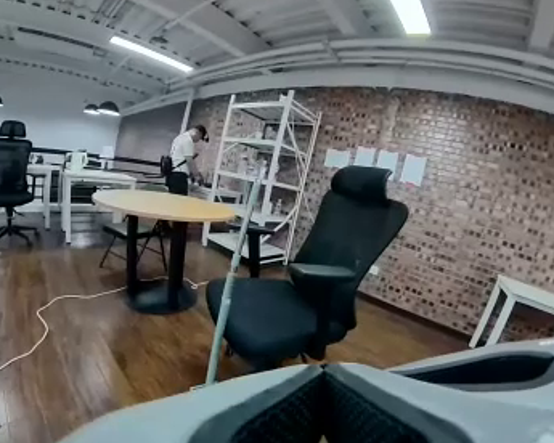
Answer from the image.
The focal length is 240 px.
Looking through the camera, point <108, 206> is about 4.3 ft away.
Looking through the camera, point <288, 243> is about 10.6 ft away.
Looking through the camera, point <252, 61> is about 10.9 ft away.
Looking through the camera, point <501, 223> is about 5.5 ft away.
